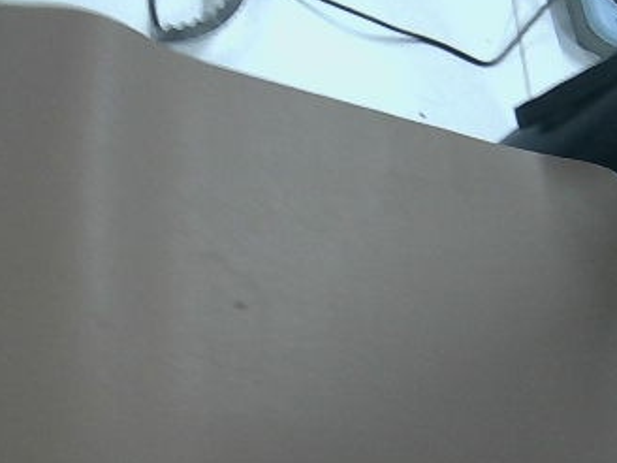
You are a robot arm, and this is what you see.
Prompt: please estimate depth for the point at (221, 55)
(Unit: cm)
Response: 54.8 cm

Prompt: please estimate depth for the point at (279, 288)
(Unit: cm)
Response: 37.3 cm

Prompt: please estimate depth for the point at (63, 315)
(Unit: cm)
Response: 32.2 cm

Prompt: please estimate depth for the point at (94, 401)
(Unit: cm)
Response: 31.5 cm

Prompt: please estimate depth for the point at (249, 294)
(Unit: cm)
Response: 36.5 cm

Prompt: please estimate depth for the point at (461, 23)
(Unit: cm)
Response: 67.1 cm

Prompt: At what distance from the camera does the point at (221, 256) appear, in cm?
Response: 36.6 cm

